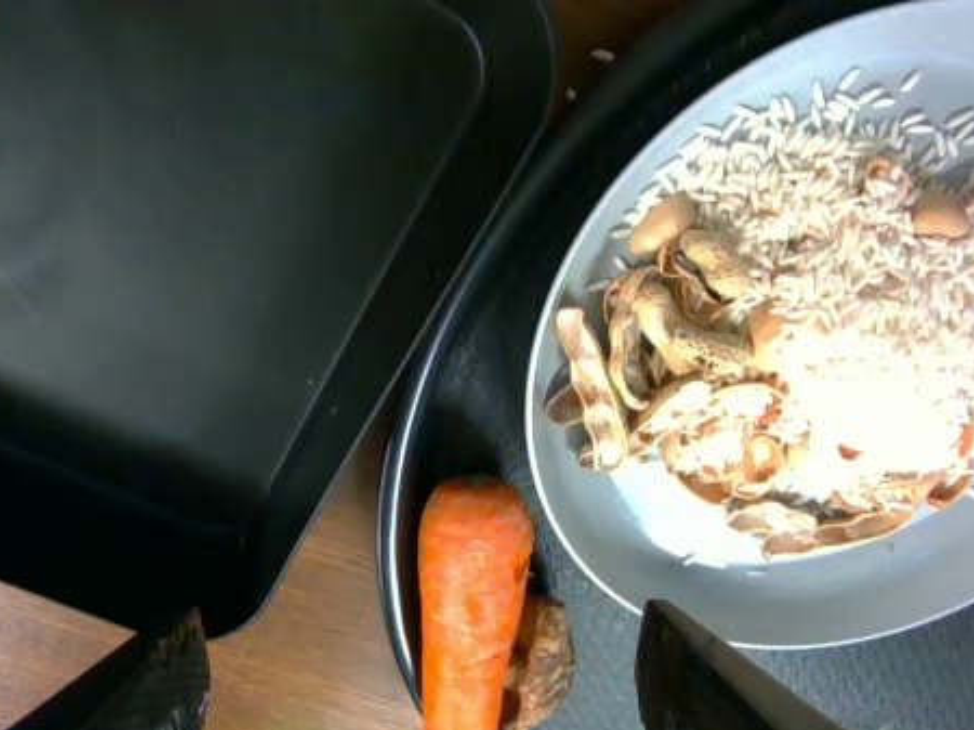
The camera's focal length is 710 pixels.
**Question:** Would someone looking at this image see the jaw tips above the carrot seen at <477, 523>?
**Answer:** Nope

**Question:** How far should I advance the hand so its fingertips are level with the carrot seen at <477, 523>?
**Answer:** 8.8 cm

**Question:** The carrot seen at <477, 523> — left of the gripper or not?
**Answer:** Nope

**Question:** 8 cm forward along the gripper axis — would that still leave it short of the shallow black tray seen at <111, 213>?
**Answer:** Yep

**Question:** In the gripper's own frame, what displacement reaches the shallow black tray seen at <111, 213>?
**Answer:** Left by 8.3 cm, then up by 3.3 cm, then forward by 11.5 cm

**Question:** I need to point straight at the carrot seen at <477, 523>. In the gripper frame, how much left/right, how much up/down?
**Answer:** Right by 1.4 cm, then down by 4.6 cm

